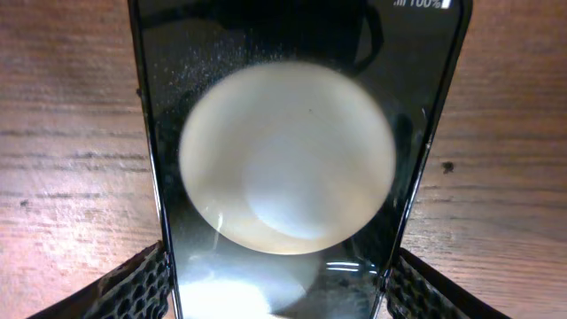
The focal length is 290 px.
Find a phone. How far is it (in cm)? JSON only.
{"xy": [386, 41], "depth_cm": 6.7}
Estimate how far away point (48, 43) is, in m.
0.070
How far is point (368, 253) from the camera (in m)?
0.091
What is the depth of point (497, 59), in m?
0.072
